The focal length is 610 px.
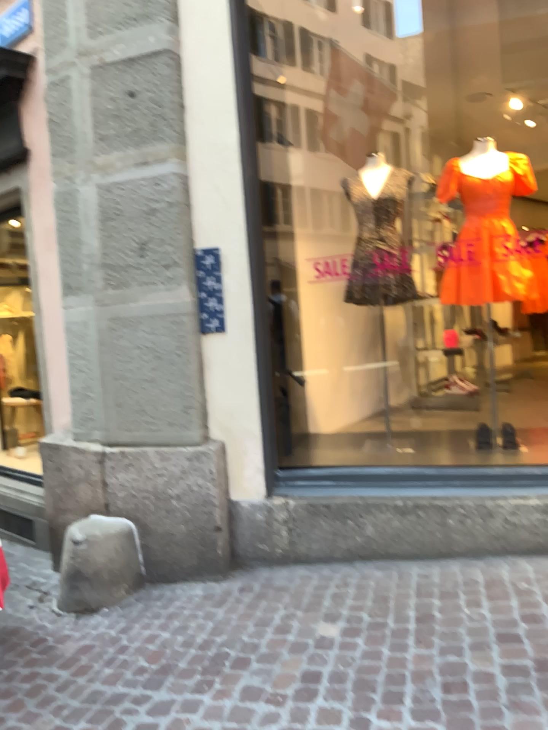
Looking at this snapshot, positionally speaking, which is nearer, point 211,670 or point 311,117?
point 211,670

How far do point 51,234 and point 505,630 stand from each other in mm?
3255

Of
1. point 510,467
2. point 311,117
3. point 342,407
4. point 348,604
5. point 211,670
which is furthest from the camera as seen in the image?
point 342,407

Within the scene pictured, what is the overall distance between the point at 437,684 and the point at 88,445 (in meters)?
2.22

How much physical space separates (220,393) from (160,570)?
102cm

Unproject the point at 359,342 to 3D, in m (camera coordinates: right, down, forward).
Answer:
(0.68, -0.17, 4.89)

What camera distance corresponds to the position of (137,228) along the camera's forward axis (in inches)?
127

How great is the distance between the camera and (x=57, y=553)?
376cm

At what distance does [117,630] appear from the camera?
282 centimetres

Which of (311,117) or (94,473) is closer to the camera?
(94,473)

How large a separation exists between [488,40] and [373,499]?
2.94 meters

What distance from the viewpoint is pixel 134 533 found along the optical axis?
330cm

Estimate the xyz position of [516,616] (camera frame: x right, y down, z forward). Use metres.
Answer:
(0.98, 1.03, 2.49)

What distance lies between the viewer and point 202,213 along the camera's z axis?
3.23 m

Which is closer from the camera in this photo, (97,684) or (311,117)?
(97,684)

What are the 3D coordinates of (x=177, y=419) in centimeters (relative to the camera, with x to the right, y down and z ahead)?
(-52, 30, 326)

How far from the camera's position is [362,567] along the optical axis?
3.13 metres

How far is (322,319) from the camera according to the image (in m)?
4.48

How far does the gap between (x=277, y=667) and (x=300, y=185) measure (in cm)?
307

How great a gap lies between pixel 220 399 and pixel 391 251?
4.30ft

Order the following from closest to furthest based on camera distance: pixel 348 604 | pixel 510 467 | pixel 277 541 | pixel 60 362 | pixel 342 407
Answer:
pixel 348 604
pixel 510 467
pixel 277 541
pixel 60 362
pixel 342 407

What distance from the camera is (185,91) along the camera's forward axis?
314 centimetres

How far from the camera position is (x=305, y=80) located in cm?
426
